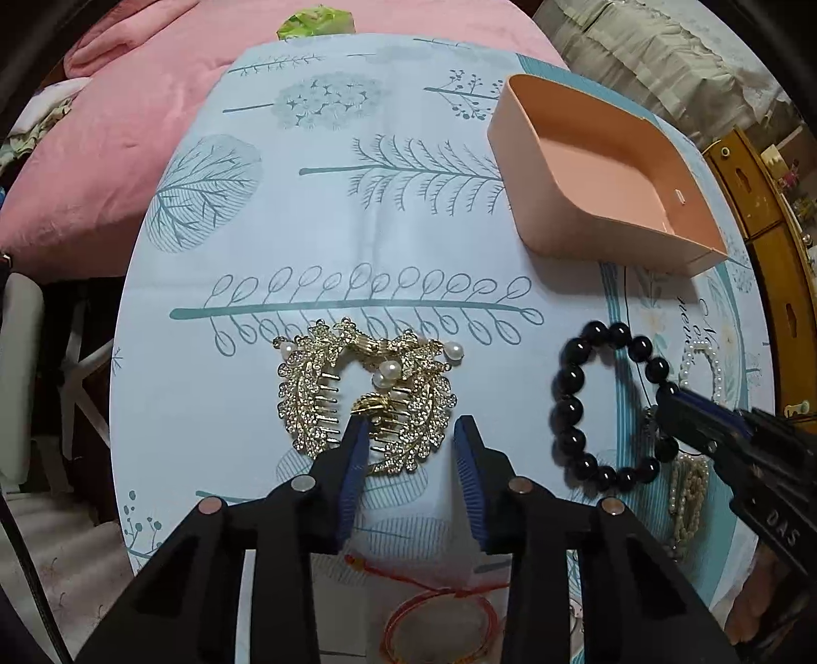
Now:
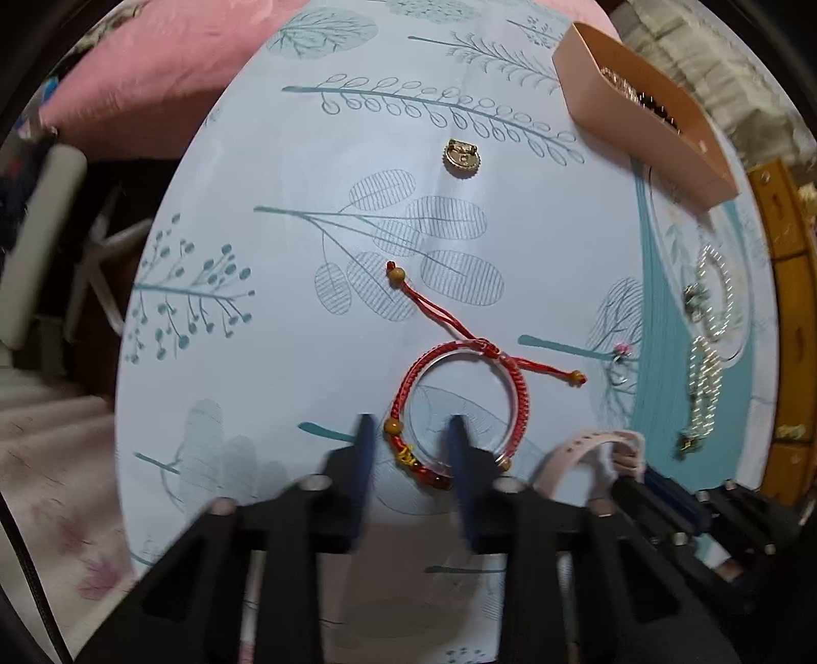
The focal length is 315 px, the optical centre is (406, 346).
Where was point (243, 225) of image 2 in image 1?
hidden
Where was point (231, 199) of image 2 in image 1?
[170, 480]
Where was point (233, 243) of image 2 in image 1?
hidden
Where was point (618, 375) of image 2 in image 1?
hidden
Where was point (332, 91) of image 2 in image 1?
[221, 313]
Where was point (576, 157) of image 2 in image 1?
[532, 318]
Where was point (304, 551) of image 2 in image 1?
on the gripper
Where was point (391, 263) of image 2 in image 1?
hidden
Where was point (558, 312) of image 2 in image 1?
hidden
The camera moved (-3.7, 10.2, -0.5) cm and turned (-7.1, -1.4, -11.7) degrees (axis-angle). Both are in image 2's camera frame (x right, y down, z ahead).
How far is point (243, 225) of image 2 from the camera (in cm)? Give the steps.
Same point in image 1: hidden, so can't triangulate
Depth ≈ 12.8 cm
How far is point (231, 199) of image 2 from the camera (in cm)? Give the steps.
Same point in image 1: (170, 480)
Lens distortion: too large to triangulate
Depth ≈ 12.8 cm
